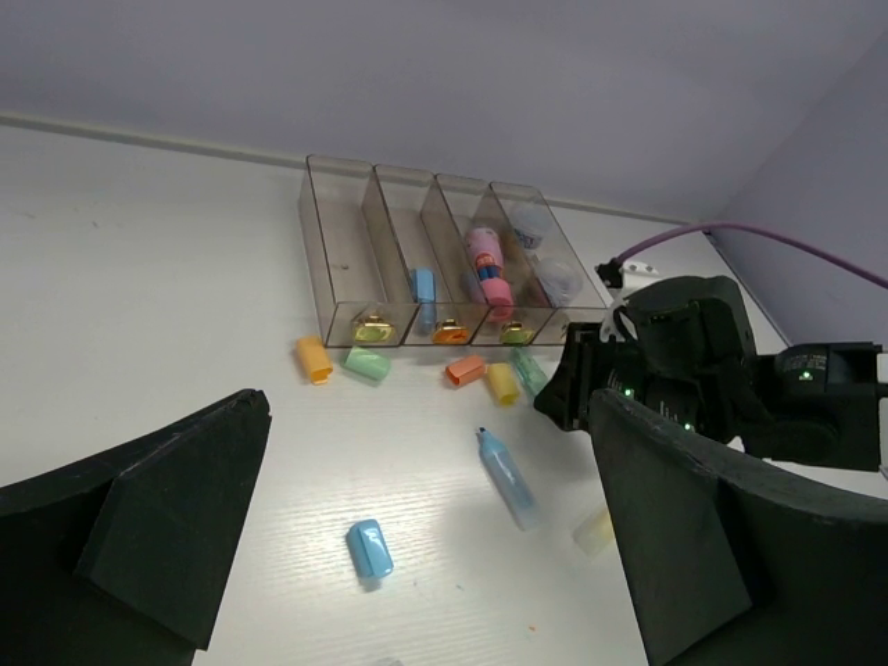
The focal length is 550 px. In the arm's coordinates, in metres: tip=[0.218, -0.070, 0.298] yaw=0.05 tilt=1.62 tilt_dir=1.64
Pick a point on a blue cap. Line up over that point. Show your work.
Blue cap: at (371, 548)
Going straight down, the gripper lands at: (290, 647)
Gap right in the image ≈ 0.044 m
Gap up in the image ≈ 0.065 m
Image right, in the arm's axes = (cos(yaw), sin(yaw)) = (cos(0.05), sin(0.05)) = (0.999, 0.050)
Image up, in the arm's axes = (-sin(yaw), cos(yaw)) = (-0.050, 0.999)
Move = gap right × image right + gap up × image up = 0.044 × (0.999, 0.050) + 0.065 × (-0.050, 0.999) = (0.041, 0.067) m
Target = tip + move = (0.218, -0.070) + (0.041, 0.067) = (0.259, -0.003) m
Length of the move = √(0.041² + 0.067²) = 0.079 m
Lined up before moving (within 0.02 m)? 0.079 ≥ 0.02, so no
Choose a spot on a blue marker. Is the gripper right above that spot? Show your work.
Blue marker: at (507, 476)
Going straight down, the gripper lands at: (290, 647)
Gap right in the image ≈ 0.164 m
Gap up in the image ≈ 0.148 m
Image right, in the arm's axes = (cos(yaw), sin(yaw)) = (cos(0.05), sin(0.05)) = (0.999, 0.050)
Image up, in the arm's axes = (-sin(yaw), cos(yaw)) = (-0.050, 0.999)
Move = gap right × image right + gap up × image up = 0.164 × (0.999, 0.050) + 0.148 × (-0.050, 0.999) = (0.156, 0.156) m
Target = tip + move = (0.218, -0.070) + (0.156, 0.156) = (0.374, 0.086) m
Length of the move = √(0.156² + 0.156²) = 0.221 m
Lined up (within 0.02 m)? 0.221 ≥ 0.02, so no
